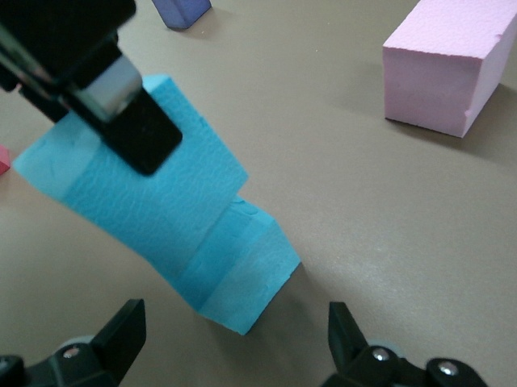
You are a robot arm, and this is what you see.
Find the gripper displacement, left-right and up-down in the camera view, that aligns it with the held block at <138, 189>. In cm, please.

left by 3.4, then up by 6.7

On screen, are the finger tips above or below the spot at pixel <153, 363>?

above

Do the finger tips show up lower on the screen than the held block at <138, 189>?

yes

